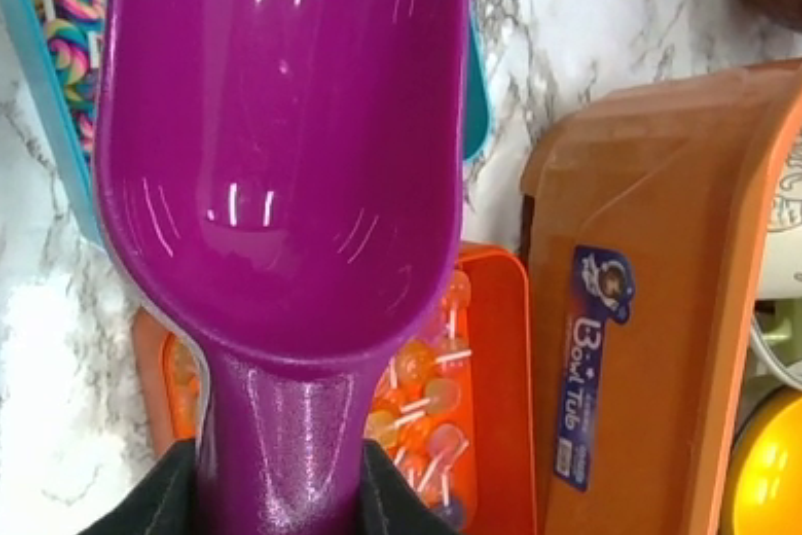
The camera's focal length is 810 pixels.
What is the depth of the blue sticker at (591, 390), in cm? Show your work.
True size ≈ 11.9 cm
Edge pixels: (580, 490), (607, 249)
Size in pixels = √((607 - 580)² + (490 - 249)²) = 243 px
Depth = focal length × true size / size in pixels = 810 × 11.9 / 243 = 39.7 cm
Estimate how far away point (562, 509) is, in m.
0.414
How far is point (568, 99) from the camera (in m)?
0.451
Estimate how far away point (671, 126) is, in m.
0.351
